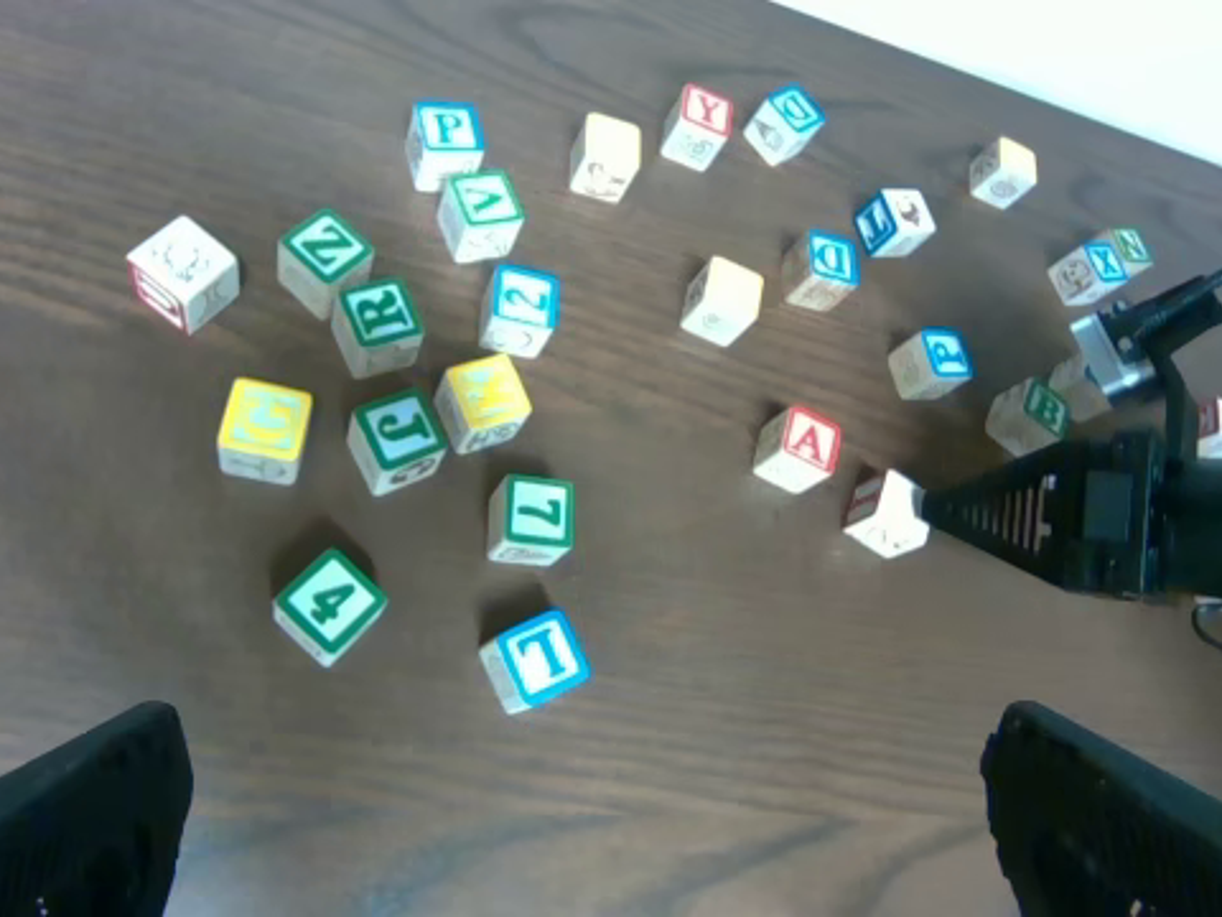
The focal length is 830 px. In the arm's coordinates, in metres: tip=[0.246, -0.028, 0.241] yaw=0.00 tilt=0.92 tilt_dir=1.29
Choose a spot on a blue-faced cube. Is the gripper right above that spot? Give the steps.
Blue-faced cube: at (520, 296)
Going straight down, the gripper lands at: (348, 801)
Error right in the image ≈ 0.048 m
Error up in the image ≈ 0.215 m
Image right, in the arm's axes = (cos(yaw), sin(yaw)) = (cos(0.00), sin(0.00)) = (1.000, 0.000)
Image up, in the arm's axes = (-sin(yaw), cos(yaw)) = (0.000, 1.000)
Move = error right · image right + error up · image up = 0.048 · (1.000, 0.000) + 0.215 · (0.000, 1.000) = (0.048, 0.215) m
Goal = tip + move = (0.246, -0.028) + (0.048, 0.215) = (0.294, 0.187) m
Distance to move = √(0.048² + 0.215²) = 0.220 m
Lined up (within 0.02 m)? 0.220 ≥ 0.02, so no
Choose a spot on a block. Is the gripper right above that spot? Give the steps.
Block: at (182, 266)
Going straight down, the gripper lands at: (348, 801)
Error right in the image ≈ -0.093 m
Error up in the image ≈ 0.198 m
Image right, in the arm's axes = (cos(yaw), sin(yaw)) = (cos(0.00), sin(0.00)) = (1.000, 0.000)
Image up, in the arm's axes = (-sin(yaw), cos(yaw)) = (0.000, 1.000)
Move = error right · image right + error up · image up = -0.093 · (1.000, 0.000) + 0.198 · (0.000, 1.000) = (-0.093, 0.198) m
Goal = tip + move = (0.246, -0.028) + (-0.093, 0.198) = (0.153, 0.170) m
Distance to move = √((-0.093)² + 0.198²) = 0.219 m
Lined up (within 0.02 m)? 0.219 ≥ 0.02, so no
